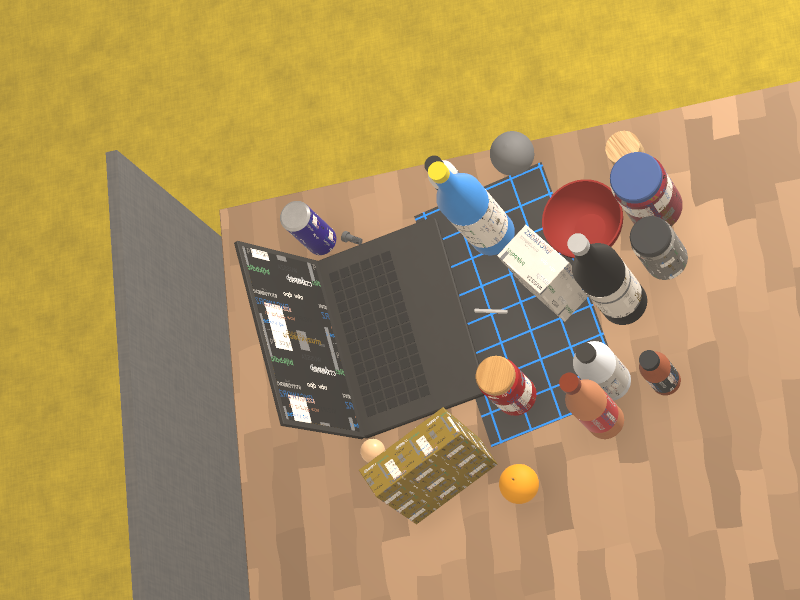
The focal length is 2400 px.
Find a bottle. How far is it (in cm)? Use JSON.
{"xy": [602, 368], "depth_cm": 367.5}
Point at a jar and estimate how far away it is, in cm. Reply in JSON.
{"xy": [645, 188], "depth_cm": 371.9}
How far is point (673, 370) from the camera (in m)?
3.719
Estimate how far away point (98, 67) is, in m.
5.379
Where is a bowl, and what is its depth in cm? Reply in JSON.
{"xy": [582, 215], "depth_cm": 389.9}
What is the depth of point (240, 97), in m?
5.239
